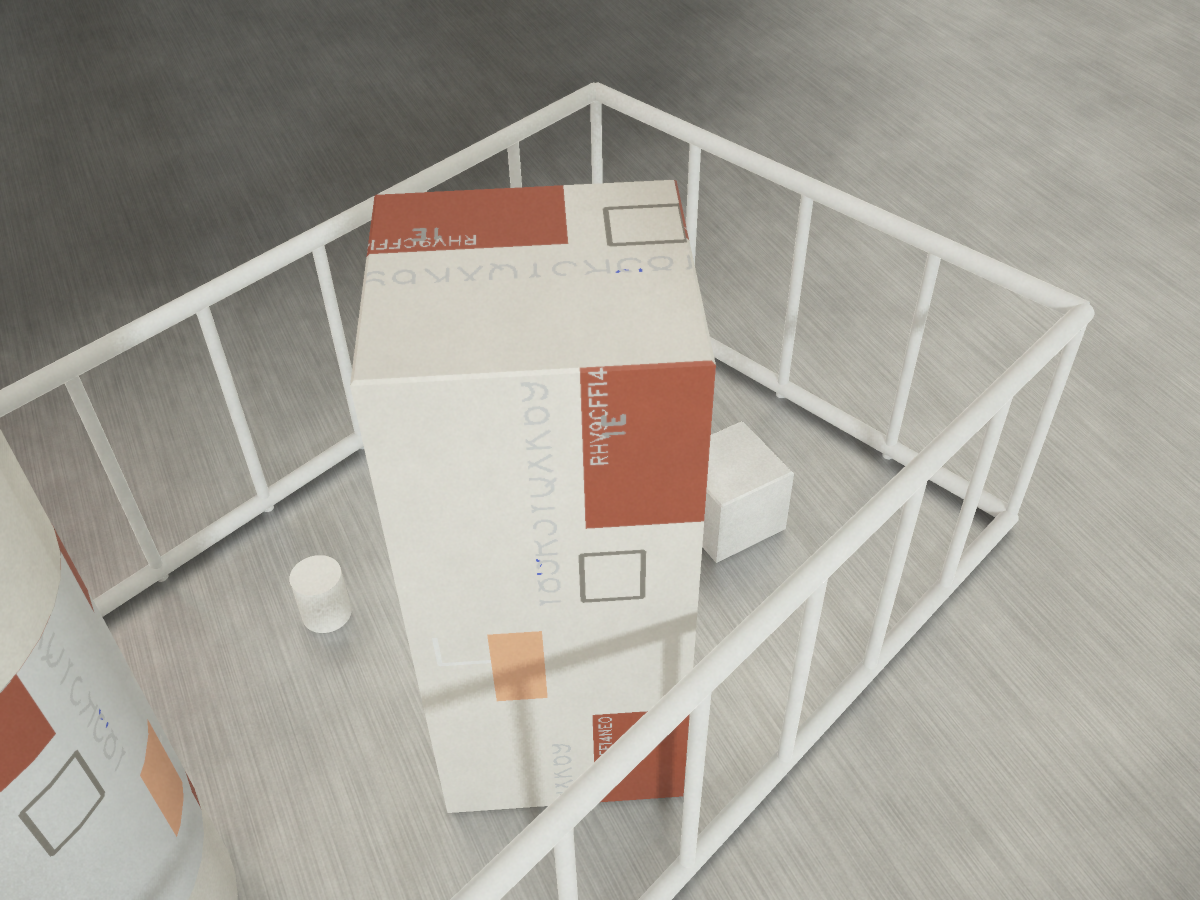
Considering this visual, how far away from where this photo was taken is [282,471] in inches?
18.75

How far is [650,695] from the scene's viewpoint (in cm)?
32.6

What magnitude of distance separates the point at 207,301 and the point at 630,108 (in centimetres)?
19.1

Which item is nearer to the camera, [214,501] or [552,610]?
[552,610]

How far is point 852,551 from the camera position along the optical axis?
305 mm

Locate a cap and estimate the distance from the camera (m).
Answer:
[320, 593], 0.402 m

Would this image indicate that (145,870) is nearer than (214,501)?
Yes

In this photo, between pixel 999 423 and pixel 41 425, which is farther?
pixel 41 425

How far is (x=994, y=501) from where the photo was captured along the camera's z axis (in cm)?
44.7

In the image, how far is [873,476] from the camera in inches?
18.47

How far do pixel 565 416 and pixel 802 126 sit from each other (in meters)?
0.475

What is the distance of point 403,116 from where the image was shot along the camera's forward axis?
0.682 m

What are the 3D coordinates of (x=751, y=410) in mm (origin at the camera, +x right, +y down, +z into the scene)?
(66, -17, 498)

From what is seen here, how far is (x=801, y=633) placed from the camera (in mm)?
322

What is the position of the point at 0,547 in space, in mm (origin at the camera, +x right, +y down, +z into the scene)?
(-112, 18, 214)

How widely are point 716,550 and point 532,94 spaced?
0.379 meters

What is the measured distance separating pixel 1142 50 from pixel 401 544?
2.170ft

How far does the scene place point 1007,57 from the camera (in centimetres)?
72.3
